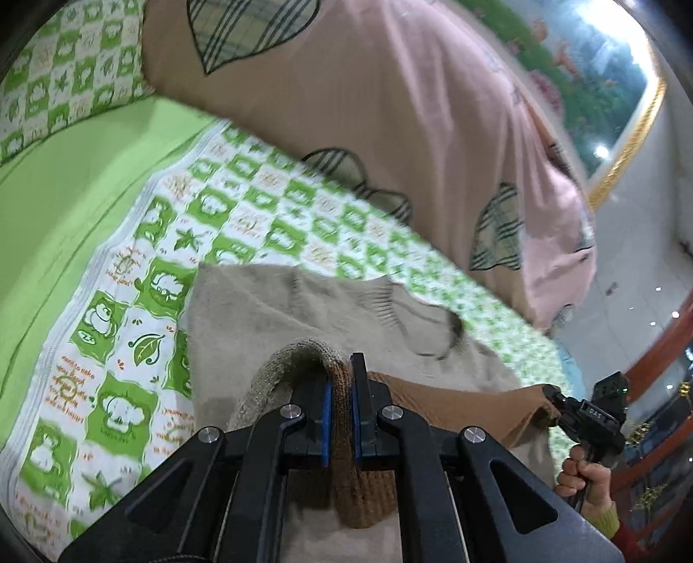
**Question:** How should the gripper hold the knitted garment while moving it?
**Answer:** Grip a thick fold of the fabric gently and lift it slowly so the knit doesn't snag or stretch.

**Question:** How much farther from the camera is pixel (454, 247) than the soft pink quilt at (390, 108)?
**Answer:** It's 7.4 inches farther away.

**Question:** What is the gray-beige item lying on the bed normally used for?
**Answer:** Wearing on the upper body

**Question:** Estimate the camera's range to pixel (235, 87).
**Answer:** 10.6 inches.

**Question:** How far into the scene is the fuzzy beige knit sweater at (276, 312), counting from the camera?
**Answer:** Its depth is about 7.7 inches.

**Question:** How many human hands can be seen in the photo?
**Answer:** One

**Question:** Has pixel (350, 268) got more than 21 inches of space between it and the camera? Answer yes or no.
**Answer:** No

